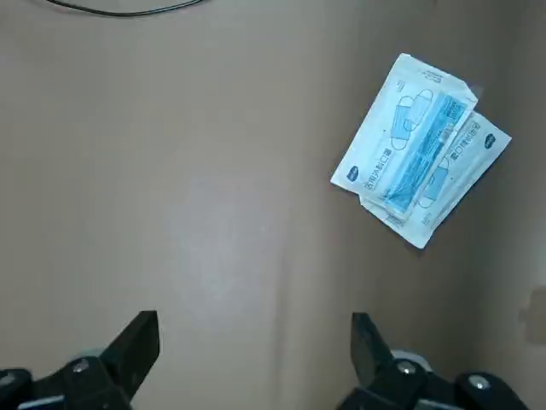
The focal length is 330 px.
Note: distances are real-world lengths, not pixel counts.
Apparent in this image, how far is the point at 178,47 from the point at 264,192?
29.1 cm

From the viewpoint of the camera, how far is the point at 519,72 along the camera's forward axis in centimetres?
55.6

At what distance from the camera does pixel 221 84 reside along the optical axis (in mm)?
573

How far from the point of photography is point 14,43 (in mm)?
575

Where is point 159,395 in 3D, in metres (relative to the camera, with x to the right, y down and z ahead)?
(-0.223, 0.363, 0.640)

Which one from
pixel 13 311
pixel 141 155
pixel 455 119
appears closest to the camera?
pixel 455 119

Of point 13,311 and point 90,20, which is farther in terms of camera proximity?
point 13,311

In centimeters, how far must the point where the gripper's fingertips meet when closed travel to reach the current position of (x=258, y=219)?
44.3

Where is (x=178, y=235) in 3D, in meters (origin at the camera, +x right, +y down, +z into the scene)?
(-0.175, 0.047, 0.604)

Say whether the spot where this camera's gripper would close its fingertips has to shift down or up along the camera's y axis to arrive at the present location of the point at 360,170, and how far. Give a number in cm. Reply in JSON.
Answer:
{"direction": "up", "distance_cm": 11.8}

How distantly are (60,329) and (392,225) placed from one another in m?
0.65

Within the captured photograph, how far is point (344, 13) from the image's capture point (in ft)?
1.82

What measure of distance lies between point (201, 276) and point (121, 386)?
51.3 cm

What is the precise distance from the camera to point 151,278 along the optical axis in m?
0.61

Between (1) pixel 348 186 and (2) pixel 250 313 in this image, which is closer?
(1) pixel 348 186

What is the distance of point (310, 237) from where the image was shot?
599 millimetres

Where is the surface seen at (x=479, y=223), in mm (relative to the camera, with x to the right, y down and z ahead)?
(366, 24, 587)

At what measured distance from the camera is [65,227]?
0.61 m

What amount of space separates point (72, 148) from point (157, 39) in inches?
9.64

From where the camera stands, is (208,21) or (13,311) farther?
(13,311)

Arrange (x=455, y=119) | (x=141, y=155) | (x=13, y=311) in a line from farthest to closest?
(x=13, y=311), (x=141, y=155), (x=455, y=119)

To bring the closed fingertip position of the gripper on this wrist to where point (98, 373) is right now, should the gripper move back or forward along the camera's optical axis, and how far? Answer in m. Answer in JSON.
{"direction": "back", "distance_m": 0.062}

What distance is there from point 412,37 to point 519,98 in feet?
0.70

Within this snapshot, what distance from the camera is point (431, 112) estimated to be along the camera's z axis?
54.8 cm

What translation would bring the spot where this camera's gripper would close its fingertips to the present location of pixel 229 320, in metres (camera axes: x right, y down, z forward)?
(-0.075, 0.157, 0.464)

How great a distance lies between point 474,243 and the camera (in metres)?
0.59

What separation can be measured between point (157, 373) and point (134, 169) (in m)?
0.39
